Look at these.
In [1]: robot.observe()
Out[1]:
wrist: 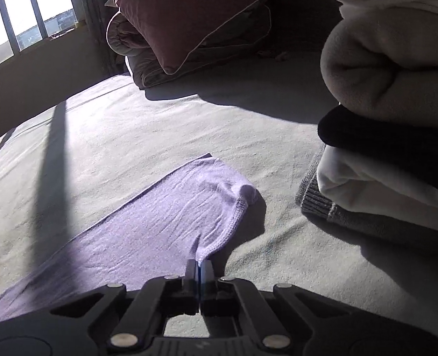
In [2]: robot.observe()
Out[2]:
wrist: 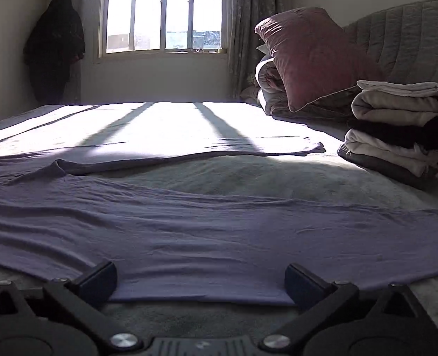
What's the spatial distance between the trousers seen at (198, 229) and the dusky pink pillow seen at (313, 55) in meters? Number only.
0.937

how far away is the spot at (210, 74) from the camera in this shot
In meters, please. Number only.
2.562

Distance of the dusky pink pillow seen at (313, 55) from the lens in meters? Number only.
0.876

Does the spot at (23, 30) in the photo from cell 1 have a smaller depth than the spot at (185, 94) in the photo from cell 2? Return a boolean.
True

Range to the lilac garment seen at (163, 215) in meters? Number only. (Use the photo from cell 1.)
0.218

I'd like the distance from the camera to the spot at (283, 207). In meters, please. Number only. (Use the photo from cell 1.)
0.202

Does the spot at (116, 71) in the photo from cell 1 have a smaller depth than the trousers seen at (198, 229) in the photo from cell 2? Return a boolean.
False

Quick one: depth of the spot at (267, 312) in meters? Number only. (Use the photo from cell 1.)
0.068

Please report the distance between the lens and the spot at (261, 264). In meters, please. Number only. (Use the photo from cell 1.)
0.161

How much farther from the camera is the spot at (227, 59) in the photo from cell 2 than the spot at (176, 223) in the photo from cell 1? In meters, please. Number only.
2.314

